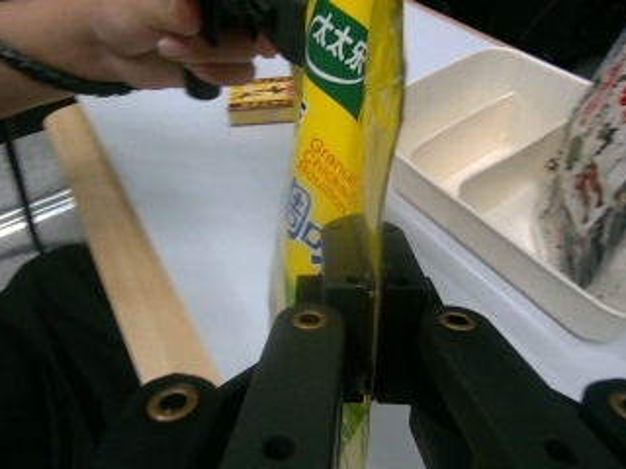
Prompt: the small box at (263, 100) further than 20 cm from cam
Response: Yes.

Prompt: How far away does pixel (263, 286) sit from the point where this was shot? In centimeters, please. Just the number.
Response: 33.8

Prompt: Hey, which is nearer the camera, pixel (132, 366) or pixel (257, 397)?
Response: pixel (257, 397)

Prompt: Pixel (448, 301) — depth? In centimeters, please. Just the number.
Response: 31.8

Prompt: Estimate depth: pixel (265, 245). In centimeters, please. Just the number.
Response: 36.5

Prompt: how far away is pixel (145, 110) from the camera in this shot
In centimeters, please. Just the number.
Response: 51.2

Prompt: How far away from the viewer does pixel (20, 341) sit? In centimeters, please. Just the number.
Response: 33.7

